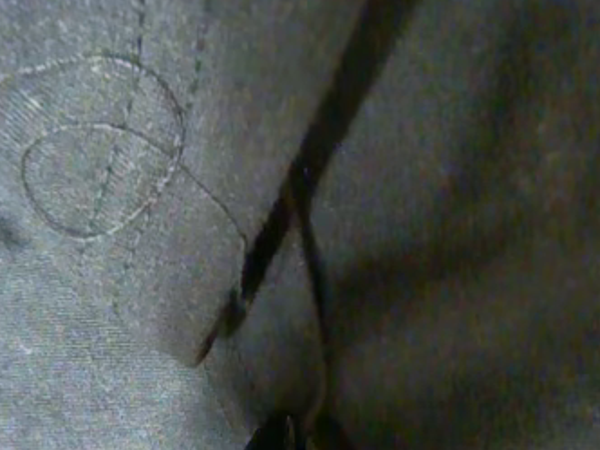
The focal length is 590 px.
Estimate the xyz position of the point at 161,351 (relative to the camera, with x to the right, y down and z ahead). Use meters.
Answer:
(-0.023, 0.021, 0.099)

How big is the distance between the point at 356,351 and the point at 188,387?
30 mm

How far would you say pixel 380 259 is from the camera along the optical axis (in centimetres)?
8.8

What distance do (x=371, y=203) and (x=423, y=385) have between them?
31 mm

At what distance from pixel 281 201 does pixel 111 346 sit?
40mm

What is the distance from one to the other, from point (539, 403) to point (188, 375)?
0.186ft

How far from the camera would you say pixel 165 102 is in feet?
0.274

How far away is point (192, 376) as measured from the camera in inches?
3.91

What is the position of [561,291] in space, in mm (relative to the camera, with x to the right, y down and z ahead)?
(38, 10, 84)

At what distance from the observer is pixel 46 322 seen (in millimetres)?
101

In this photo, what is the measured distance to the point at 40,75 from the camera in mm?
85

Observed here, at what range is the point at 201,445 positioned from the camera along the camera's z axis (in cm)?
10.2

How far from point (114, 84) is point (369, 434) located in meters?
0.068

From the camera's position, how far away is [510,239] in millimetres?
84

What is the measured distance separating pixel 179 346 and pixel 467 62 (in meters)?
0.063

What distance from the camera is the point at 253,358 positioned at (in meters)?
0.096

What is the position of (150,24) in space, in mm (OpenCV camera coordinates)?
(-20, -27, 80)

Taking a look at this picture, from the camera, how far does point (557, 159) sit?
0.262 ft
